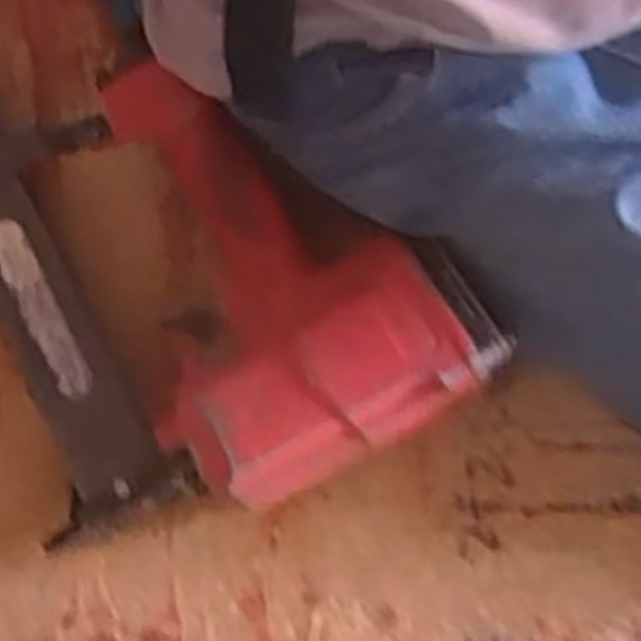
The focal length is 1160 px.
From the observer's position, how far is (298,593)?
580mm

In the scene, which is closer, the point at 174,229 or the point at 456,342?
the point at 456,342

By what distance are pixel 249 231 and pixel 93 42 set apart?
200 mm

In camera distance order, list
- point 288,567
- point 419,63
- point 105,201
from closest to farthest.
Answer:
point 419,63 < point 288,567 < point 105,201

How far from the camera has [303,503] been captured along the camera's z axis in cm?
59.4

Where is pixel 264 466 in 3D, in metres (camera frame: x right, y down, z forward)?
(-0.026, 0.068, 0.542)

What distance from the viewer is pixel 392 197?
1.797ft

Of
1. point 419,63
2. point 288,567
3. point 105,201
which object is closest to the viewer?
point 419,63

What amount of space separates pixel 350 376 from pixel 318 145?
10.9 cm

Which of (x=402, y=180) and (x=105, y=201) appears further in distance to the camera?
(x=105, y=201)

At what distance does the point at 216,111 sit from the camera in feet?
2.034

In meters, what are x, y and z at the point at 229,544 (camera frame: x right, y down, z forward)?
(-0.047, 0.114, 0.589)

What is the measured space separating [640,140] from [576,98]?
3.8cm

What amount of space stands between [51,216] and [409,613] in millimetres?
289

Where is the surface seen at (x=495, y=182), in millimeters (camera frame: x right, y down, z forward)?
(79, -63, 538)

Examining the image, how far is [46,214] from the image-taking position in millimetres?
642

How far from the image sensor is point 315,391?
0.547 m

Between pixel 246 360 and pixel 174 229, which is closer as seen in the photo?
pixel 246 360

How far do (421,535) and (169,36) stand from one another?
276 millimetres

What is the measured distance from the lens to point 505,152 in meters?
0.537

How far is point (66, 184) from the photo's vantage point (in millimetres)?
654

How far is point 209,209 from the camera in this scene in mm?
613

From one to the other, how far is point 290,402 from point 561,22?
8.12 inches
